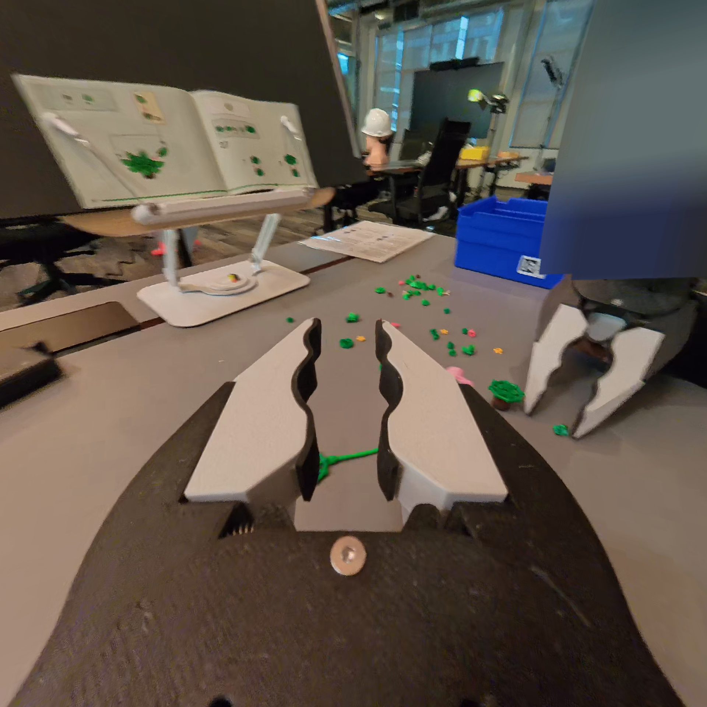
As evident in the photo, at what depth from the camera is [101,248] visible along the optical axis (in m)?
2.774

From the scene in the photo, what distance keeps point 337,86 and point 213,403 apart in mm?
532

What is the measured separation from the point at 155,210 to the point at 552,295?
1.271ft

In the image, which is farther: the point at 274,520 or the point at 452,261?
the point at 452,261

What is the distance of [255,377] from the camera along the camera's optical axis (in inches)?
3.82

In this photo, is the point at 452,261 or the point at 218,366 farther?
the point at 452,261

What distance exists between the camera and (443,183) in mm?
2286

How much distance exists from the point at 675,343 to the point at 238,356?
38.8cm

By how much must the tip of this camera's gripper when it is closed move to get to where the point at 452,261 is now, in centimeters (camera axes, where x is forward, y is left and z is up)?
(45.8, -20.4, 17.5)

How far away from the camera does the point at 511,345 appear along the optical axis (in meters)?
0.362

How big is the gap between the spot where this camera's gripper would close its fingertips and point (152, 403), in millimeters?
228

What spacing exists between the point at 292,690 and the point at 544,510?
5.3cm

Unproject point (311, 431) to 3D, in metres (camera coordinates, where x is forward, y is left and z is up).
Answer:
(0.078, 0.011, -0.021)

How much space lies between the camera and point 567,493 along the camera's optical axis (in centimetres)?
6.4

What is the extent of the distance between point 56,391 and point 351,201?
2834mm

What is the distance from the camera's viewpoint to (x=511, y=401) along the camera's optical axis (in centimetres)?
25.9

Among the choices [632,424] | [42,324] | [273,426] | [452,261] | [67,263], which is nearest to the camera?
[273,426]

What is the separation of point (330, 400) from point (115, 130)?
1.056 ft

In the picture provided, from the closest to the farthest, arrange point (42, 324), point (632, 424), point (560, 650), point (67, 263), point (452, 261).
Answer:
point (560, 650) → point (632, 424) → point (42, 324) → point (452, 261) → point (67, 263)

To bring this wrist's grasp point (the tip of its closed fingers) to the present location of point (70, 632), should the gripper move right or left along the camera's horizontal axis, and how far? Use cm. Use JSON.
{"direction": "left", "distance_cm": 4.3}

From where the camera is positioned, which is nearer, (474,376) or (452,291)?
(474,376)

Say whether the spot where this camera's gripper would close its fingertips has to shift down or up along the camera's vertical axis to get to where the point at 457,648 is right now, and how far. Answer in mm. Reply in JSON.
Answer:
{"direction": "down", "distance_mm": 55}

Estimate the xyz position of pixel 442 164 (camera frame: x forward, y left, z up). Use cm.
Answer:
(211.2, -63.6, 134.4)

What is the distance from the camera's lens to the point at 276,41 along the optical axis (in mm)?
370

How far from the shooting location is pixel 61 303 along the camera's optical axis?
42.3 centimetres

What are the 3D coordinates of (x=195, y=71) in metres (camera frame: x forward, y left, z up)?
(0.315, 0.168, 0.300)

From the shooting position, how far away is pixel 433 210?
7.643 feet
